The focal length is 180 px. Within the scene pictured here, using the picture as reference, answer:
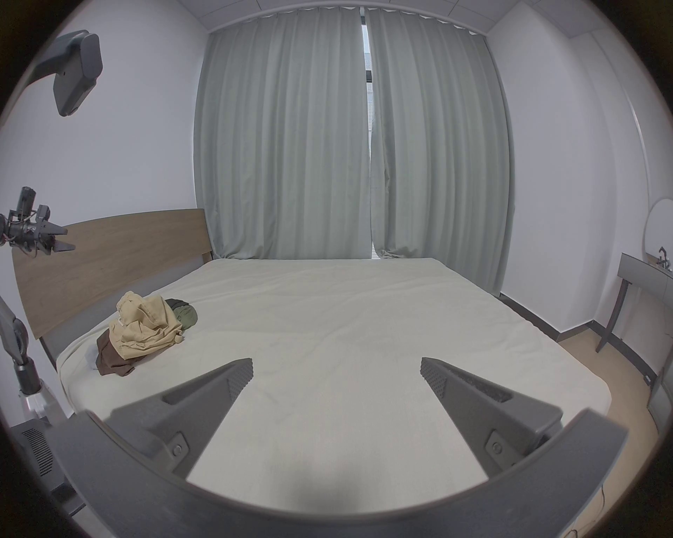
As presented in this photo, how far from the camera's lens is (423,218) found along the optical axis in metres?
1.342

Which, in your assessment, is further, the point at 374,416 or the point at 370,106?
the point at 370,106

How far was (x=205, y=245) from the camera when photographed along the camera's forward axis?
4.550 feet

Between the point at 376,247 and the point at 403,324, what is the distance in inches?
37.65

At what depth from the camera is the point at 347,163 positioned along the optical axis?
1253 millimetres

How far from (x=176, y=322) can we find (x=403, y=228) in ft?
4.890

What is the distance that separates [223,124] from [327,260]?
147.0cm

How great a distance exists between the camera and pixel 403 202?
1295 mm

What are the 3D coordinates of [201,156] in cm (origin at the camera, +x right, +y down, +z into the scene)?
(-116.2, -97.0, 117.5)

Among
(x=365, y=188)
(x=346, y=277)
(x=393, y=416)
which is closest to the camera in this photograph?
(x=393, y=416)

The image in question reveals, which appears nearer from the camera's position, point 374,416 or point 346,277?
point 374,416

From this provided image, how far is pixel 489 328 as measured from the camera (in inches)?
20.45

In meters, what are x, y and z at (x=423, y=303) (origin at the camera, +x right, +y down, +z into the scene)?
(0.372, 0.146, 0.726)

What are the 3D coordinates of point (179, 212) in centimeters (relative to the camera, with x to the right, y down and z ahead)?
(-119.1, -43.4, 108.2)

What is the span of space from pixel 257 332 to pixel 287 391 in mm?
264

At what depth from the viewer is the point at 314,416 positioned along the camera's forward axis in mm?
301

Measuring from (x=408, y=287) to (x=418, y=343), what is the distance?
17.04 inches

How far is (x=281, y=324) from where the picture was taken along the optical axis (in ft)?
2.000

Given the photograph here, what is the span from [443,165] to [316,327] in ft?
4.844

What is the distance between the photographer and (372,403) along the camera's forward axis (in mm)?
325

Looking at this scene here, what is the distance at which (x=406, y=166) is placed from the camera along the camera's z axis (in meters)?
1.199

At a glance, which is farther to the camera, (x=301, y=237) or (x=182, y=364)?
(x=301, y=237)

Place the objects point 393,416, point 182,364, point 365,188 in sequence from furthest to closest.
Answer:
1. point 365,188
2. point 182,364
3. point 393,416
